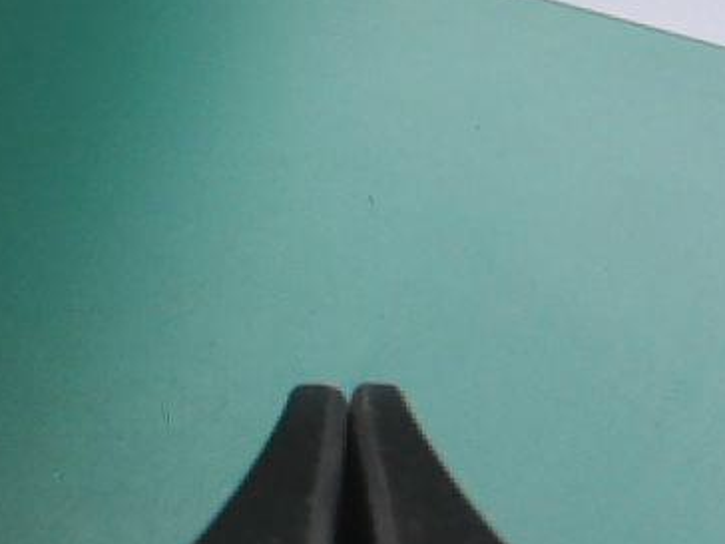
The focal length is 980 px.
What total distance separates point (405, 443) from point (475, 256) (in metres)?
0.397

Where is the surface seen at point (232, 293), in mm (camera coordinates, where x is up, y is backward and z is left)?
(-10, -456, 61)

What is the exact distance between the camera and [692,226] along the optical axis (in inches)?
21.13

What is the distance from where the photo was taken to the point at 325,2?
0.600 meters

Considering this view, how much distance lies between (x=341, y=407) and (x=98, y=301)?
0.349m

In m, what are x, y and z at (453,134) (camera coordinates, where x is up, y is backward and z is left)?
(0.077, -0.548, -0.051)

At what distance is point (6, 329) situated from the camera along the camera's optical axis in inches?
16.74

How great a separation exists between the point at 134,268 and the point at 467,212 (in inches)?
6.83

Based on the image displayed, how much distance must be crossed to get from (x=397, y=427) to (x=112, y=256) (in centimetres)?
37.2

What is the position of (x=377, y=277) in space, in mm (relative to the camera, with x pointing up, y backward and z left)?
(-3, -477, -7)

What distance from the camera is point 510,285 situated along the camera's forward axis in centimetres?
48.9

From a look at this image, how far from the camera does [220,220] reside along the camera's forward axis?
0.482 m

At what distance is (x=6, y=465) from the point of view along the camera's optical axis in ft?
1.278

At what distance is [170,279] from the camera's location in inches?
17.94

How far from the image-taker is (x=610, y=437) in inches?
17.59

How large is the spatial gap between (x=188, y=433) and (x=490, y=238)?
18.7 centimetres

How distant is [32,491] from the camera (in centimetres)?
38.6

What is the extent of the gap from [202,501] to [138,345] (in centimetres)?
7.7

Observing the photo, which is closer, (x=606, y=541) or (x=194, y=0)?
(x=606, y=541)
